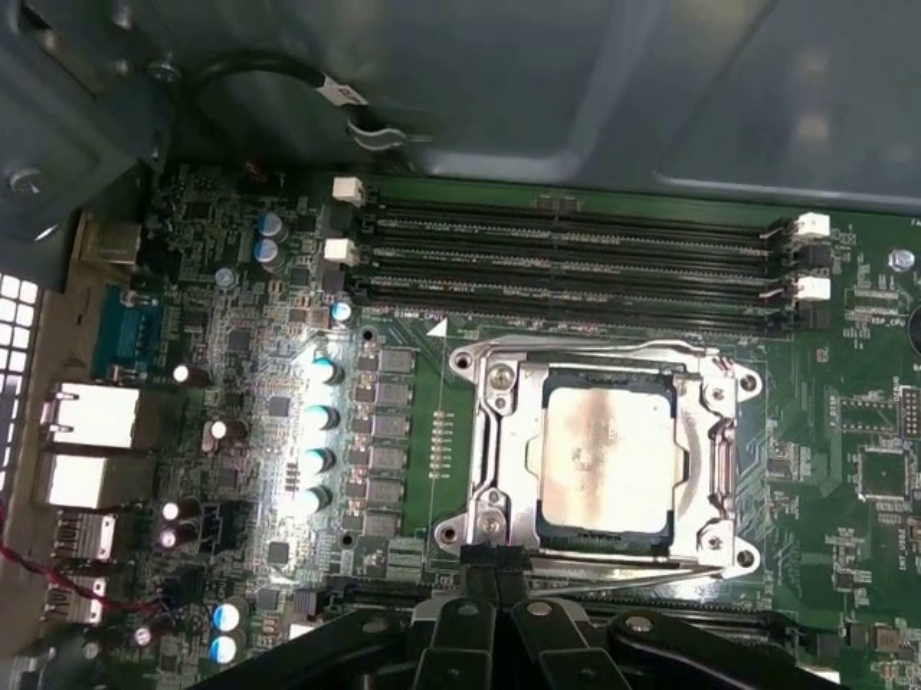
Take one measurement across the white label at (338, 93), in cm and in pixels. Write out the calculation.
True size ≈ 1.1 cm
Opposite edges: (322, 85), (359, 104)
Size in the image = √((359 − 322)² + (104 − 85)²) = 42 px
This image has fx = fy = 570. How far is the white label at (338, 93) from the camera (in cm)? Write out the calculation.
Distance from the camera = focal length × true size / size in the image = 570 × 1.1 / 42 = 14.9 cm
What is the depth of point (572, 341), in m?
0.19
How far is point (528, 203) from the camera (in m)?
0.20
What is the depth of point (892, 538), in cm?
18.4
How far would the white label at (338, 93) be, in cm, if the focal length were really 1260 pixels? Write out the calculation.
Distance from the camera = focal length × true size / size in the image = 1260 × 1.1 / 42 = 33.0 cm
